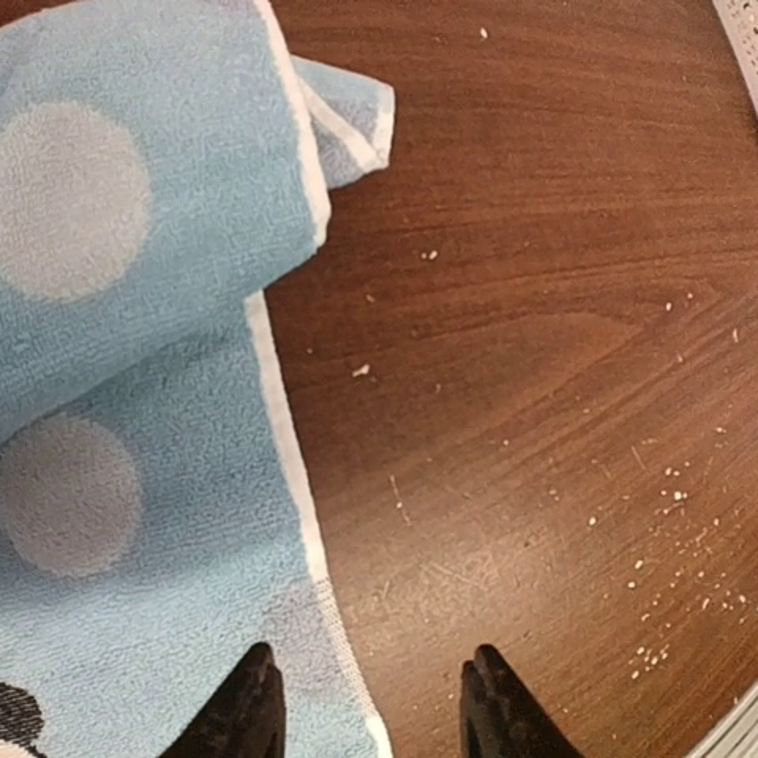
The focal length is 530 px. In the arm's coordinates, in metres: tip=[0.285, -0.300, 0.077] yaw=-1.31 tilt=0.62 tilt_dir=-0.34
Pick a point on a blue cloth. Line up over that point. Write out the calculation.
Blue cloth: pixel (86, 182)
Where the gripper would land: (291, 583)
Offset right in the picture ≈ -0.060 m
Offset up in the picture ≈ 0.101 m
Picture right, in the arm's axes = (cos(yaw), sin(yaw)) = (cos(-1.31), sin(-1.31)) = (0.258, -0.966)
Picture up, in the arm's axes = (-sin(yaw), cos(yaw)) = (0.966, 0.258)
Move = offset right * picture right + offset up * picture up = -0.060 * (0.258, -0.966) + 0.101 * (0.966, 0.258) = (0.082, 0.084) m
New position = tip + move = (0.285, -0.300) + (0.082, 0.084) = (0.367, -0.216) m
Length of the move = sqrt(0.082^2 + 0.084^2) = 0.117 m
Lined up before the move (within 0.02 m)? 0.117 >= 0.02, so no
